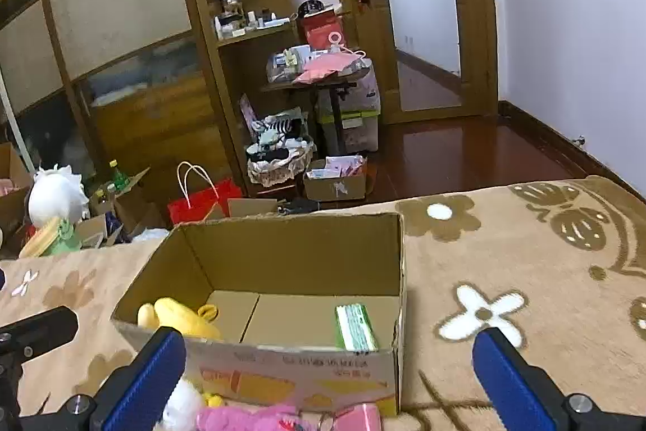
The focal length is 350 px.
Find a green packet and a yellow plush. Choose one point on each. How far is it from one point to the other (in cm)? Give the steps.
Green packet: pixel (356, 327), depth ≈ 27.4 cm
Yellow plush: pixel (180, 316), depth ≈ 27.5 cm
Difference across the image ≈ 15.2 cm
Depth difference = 27.5 - 27.4 = 0.1 cm
Total distance = √(difference across the image² + depth difference²) = √(15.2² + 0.1²) = 15.2 cm
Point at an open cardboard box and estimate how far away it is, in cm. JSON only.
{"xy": [275, 370], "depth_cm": 23.3}
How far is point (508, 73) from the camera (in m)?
1.789
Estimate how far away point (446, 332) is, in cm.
31.5
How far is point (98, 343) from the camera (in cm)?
37.4
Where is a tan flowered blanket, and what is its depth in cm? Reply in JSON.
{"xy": [528, 252], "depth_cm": 36.9}
